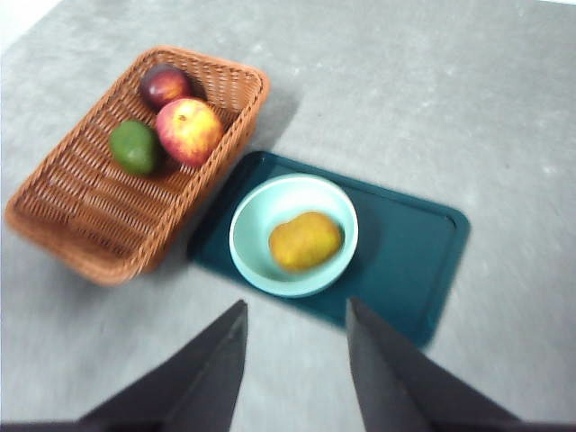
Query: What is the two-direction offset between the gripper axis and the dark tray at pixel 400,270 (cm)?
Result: The alignment correction needed for the dark tray at pixel 400,270 in the gripper frame is 10.3 cm to the right and 12.3 cm down.
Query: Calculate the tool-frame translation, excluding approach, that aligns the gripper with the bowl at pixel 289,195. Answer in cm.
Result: The sideways and vertical offset from the gripper's axis to the bowl at pixel 289,195 is 0.6 cm to the left and 6.1 cm down.
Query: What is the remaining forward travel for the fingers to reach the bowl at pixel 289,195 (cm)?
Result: Close to 29.3 cm.
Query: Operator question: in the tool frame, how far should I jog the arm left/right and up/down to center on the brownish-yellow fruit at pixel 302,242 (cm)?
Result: The gripper should go 0.7 cm to the right and 8.7 cm down.
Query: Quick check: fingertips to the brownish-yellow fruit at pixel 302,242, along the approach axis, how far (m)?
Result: The brownish-yellow fruit at pixel 302,242: 0.236 m.
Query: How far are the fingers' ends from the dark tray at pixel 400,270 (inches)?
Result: 11.6 in from the fingertips.
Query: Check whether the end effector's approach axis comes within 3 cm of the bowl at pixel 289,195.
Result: No
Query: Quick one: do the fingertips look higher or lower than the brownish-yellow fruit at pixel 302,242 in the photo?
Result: The fingertips are lower in the photo.
